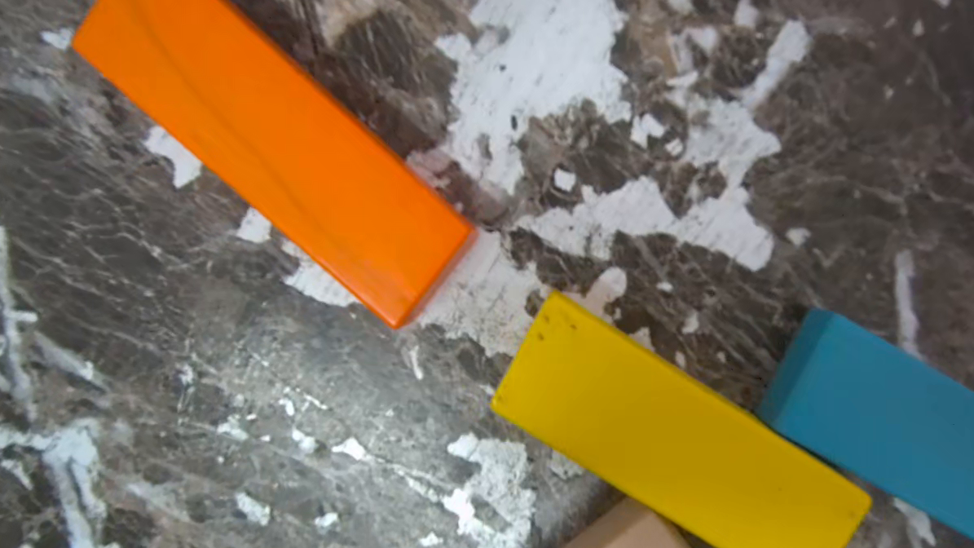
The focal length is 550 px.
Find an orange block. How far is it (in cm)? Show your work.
Position in the image: (168, 40)
Edge pixels: (225, 180), (315, 81)
Size in the image = √((315 - 225)² + (180 - 81)²) = 134 px
Physical size ≈ 2.9 cm
Depth = focal length · physical size / size in the image = 550 · 2.9 / 134 = 11.9 cm
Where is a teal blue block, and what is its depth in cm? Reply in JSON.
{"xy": [858, 400], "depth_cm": 12.8}
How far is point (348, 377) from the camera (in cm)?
14.2
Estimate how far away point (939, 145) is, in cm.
13.5
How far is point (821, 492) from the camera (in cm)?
13.2
